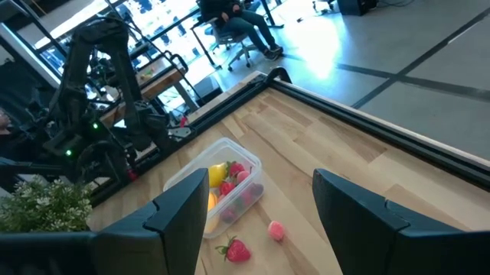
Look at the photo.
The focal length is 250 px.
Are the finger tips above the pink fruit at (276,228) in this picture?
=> yes
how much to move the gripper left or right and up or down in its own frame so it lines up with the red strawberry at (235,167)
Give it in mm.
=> left: 28 mm, down: 174 mm
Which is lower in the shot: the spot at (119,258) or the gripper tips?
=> the spot at (119,258)
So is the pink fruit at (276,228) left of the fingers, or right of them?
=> right
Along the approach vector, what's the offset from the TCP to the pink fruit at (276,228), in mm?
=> ~199 mm
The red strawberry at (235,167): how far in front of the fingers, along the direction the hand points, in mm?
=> ~350 mm
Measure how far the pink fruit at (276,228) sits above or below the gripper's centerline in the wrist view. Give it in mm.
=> down: 197 mm
